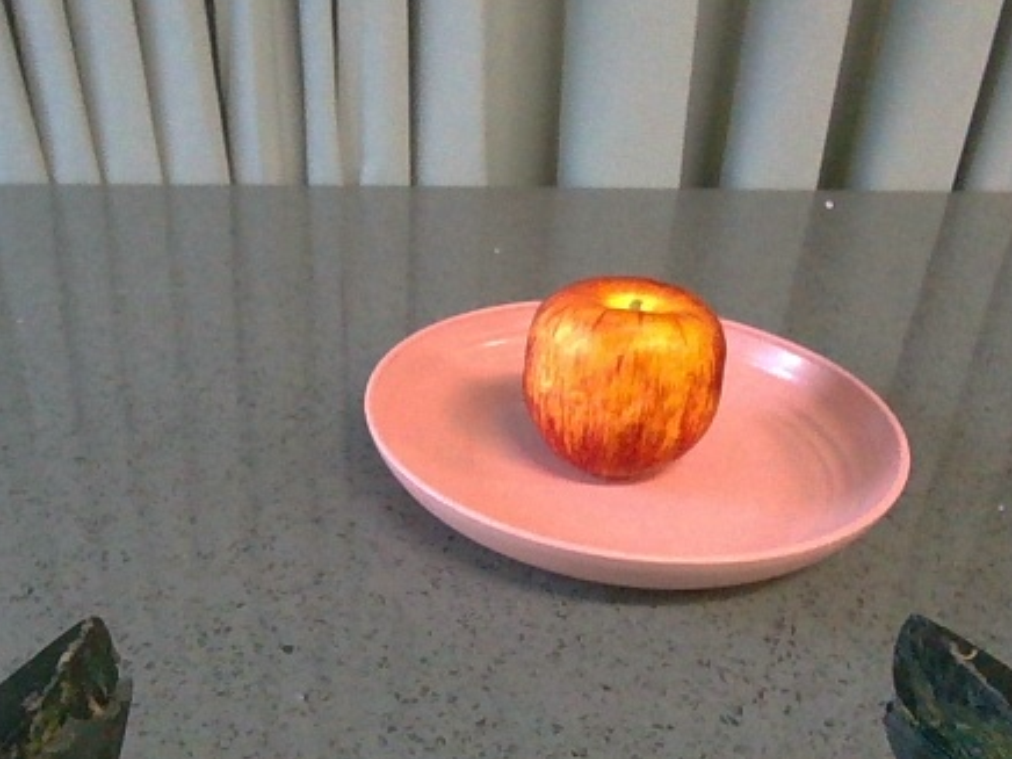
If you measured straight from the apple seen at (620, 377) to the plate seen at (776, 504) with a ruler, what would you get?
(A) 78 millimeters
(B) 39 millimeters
A

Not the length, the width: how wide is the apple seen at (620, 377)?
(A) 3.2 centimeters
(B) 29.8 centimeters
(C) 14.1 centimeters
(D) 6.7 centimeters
D

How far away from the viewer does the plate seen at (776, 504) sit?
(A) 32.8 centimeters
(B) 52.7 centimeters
A

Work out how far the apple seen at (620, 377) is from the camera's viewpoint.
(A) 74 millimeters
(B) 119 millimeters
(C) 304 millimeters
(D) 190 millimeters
C

